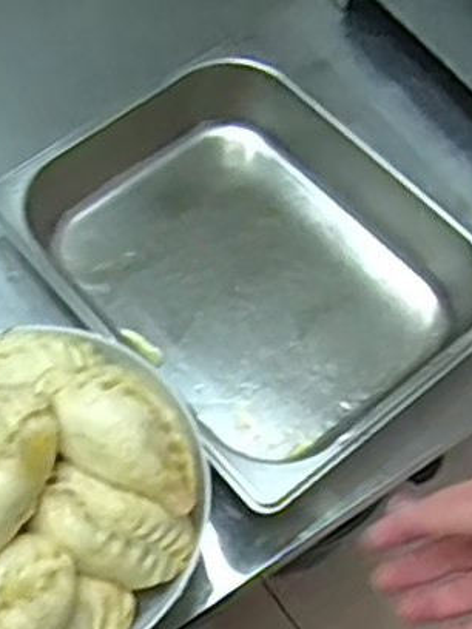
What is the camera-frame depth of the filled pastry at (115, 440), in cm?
49.4
